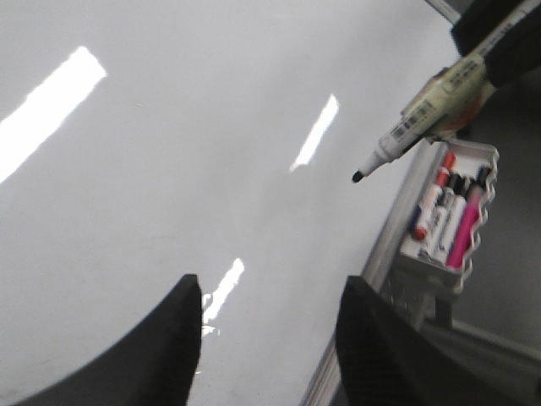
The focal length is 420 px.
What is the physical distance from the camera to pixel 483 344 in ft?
3.45

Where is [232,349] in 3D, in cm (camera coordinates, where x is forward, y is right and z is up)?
(26.4, -2.4, -10.3)

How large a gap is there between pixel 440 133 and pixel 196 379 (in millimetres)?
195

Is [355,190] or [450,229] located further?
[450,229]

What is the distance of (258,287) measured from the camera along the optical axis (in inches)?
11.20

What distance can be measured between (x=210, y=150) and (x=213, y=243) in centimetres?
6.9

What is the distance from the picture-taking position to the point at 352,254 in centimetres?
32.4

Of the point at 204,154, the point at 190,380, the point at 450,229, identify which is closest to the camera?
the point at 190,380

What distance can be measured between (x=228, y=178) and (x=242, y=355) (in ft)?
0.39

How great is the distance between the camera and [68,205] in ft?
0.84

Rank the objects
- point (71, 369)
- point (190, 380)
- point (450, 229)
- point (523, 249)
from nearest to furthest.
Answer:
point (190, 380), point (71, 369), point (450, 229), point (523, 249)

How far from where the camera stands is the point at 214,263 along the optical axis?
27.8 cm

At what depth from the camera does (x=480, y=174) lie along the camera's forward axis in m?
0.56

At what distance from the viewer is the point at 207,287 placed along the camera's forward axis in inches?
10.67

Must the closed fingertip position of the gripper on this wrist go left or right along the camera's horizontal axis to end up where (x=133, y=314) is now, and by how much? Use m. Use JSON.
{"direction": "left", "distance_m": 0.081}

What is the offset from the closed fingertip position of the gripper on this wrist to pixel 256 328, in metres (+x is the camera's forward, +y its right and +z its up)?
(0.158, -0.009, -0.060)

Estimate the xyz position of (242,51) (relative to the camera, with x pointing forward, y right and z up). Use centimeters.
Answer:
(35.0, -2.4, 11.3)

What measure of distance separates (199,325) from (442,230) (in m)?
0.47

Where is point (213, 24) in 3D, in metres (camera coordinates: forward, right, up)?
(0.348, -0.048, 0.134)

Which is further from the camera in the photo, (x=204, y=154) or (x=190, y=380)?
(x=204, y=154)

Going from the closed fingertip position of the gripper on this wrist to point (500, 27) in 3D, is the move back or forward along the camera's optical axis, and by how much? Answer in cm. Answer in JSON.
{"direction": "forward", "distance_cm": 6.3}

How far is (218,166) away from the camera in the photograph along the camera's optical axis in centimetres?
30.5

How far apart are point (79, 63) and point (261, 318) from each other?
214mm

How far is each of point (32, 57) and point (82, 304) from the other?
0.17 m

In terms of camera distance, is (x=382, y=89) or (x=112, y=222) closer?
(x=112, y=222)

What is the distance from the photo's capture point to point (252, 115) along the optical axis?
1.090 feet

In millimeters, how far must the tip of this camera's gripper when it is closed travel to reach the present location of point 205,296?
162
